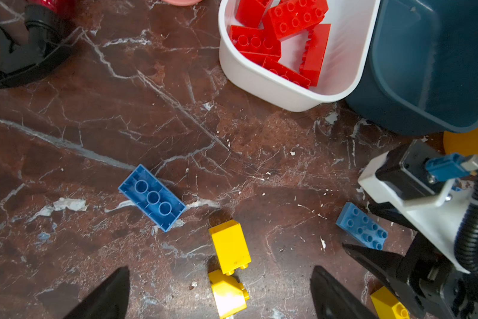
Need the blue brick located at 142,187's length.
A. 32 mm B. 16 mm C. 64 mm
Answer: C. 64 mm
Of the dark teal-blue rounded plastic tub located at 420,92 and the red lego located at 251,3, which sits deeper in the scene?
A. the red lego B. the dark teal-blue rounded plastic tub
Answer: B. the dark teal-blue rounded plastic tub
